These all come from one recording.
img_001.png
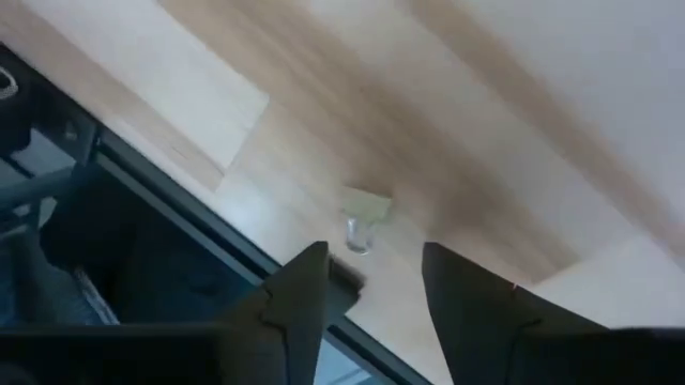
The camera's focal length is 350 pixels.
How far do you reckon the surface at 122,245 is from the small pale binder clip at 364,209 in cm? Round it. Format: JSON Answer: {"answer_cm": 11}
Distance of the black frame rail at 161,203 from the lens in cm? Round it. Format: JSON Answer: {"answer_cm": 14}
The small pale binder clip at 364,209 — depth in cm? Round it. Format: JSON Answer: {"answer_cm": 11}
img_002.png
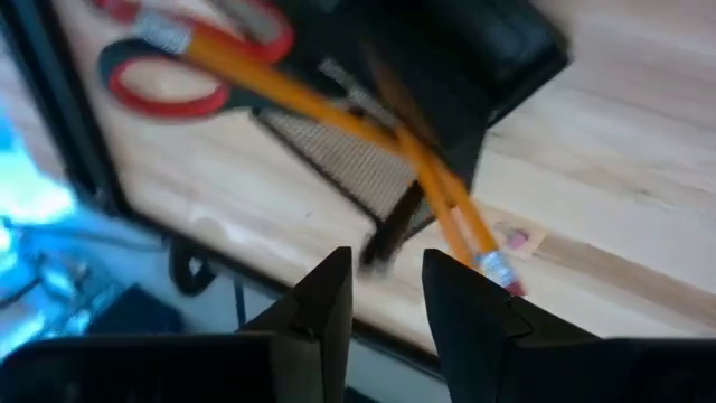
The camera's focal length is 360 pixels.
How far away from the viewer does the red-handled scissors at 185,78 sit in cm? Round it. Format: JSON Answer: {"answer_cm": 32}
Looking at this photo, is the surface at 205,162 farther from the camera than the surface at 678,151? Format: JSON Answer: {"answer": true}
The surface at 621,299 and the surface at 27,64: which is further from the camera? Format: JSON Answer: {"answer": "surface at 27,64"}
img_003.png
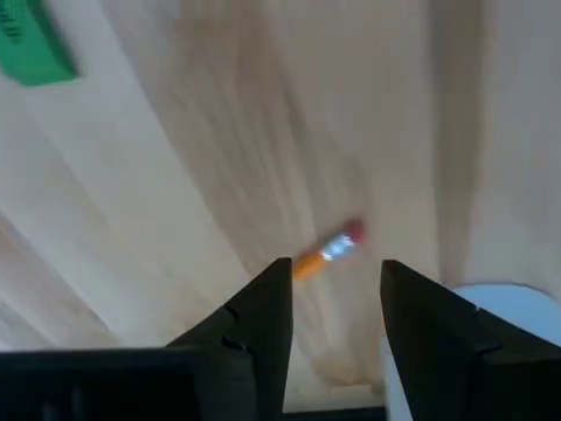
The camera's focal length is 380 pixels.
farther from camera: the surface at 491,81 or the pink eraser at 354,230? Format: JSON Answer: {"answer": "pink eraser at 354,230"}
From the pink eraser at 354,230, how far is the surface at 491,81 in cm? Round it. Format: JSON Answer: {"answer_cm": 7}
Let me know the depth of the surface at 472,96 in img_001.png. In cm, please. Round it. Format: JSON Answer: {"answer_cm": 9}
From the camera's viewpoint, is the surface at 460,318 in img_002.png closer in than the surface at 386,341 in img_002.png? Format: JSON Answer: {"answer": true}
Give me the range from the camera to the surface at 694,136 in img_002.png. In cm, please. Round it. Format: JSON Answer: {"answer_cm": 20}
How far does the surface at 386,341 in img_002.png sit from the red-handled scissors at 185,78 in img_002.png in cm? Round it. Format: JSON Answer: {"answer_cm": 35}
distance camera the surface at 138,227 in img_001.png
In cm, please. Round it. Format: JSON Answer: {"answer_cm": 14}
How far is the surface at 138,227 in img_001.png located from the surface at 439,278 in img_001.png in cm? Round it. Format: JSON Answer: {"answer_cm": 12}
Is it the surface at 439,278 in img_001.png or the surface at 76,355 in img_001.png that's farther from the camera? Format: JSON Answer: {"answer": "surface at 439,278 in img_001.png"}
